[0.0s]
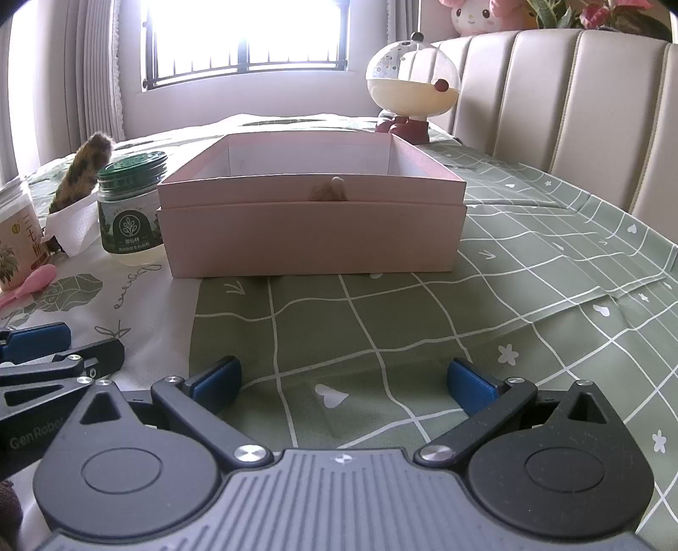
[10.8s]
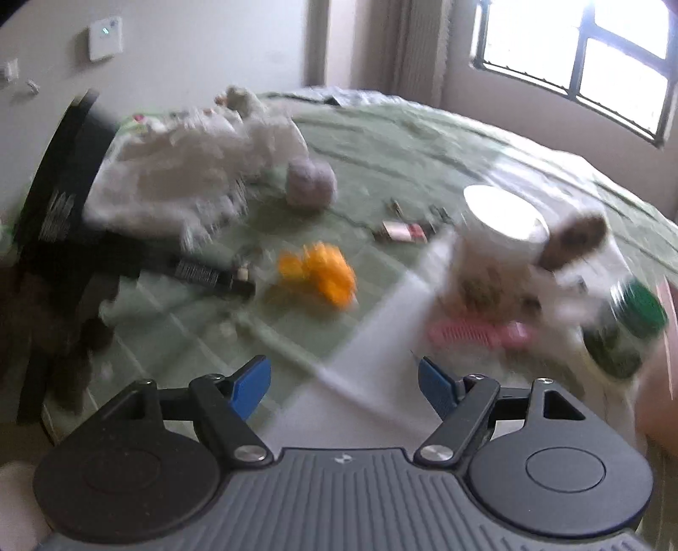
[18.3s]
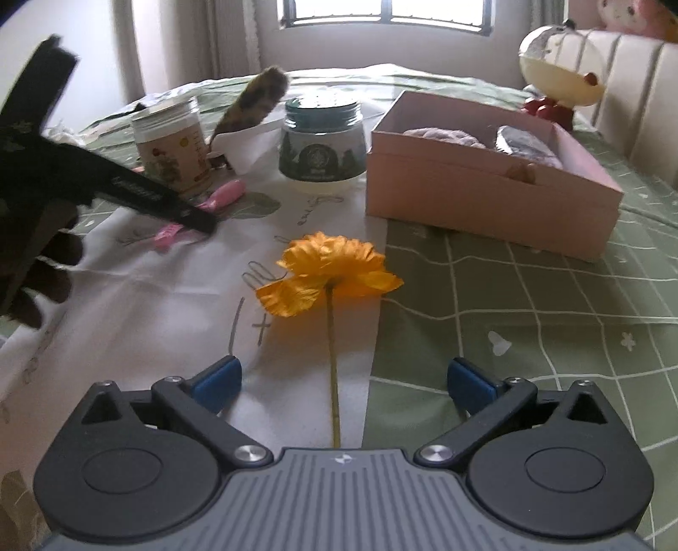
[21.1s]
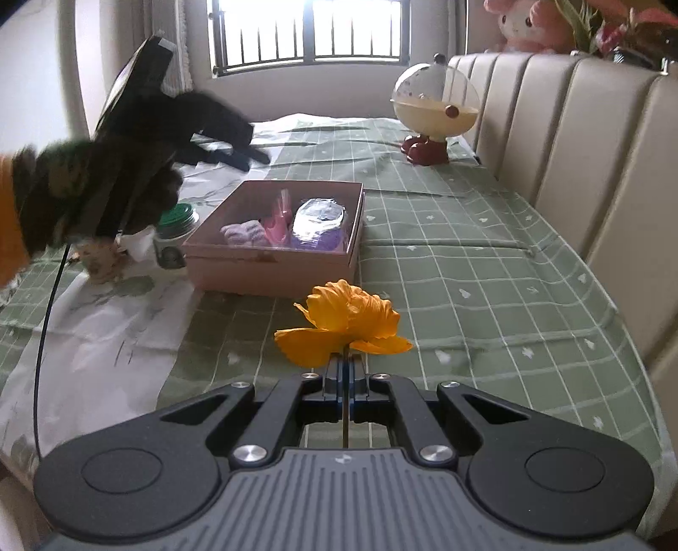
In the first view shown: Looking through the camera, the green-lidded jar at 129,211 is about 19.2 cm away.
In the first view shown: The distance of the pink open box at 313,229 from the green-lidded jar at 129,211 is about 14.5 cm.
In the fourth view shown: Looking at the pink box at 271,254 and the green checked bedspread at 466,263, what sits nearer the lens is the pink box.
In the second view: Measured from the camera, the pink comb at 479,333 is 24.8 cm away.
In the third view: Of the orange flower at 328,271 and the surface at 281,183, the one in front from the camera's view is the orange flower at 328,271.
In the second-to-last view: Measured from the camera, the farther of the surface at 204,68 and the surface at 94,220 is the surface at 204,68.
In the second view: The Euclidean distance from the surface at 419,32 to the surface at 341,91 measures 98.2 cm.
